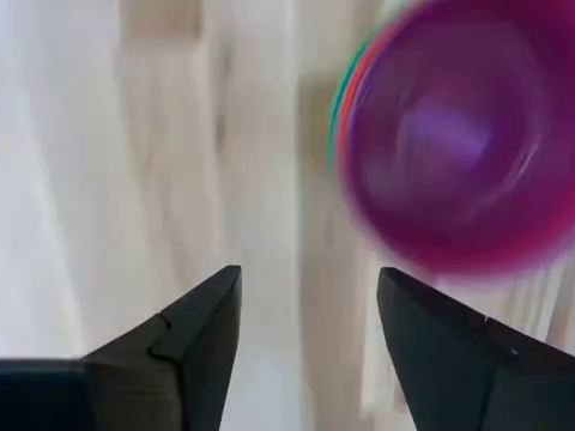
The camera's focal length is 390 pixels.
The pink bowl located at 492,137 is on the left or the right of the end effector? right
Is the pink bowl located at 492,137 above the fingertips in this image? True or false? True.
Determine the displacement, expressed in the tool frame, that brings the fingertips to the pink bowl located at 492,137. 4.0 inches to the right; 1.0 inches up; 4.3 inches forward.
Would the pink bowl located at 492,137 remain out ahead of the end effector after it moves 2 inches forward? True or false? True.
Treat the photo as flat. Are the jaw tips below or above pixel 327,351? Above.
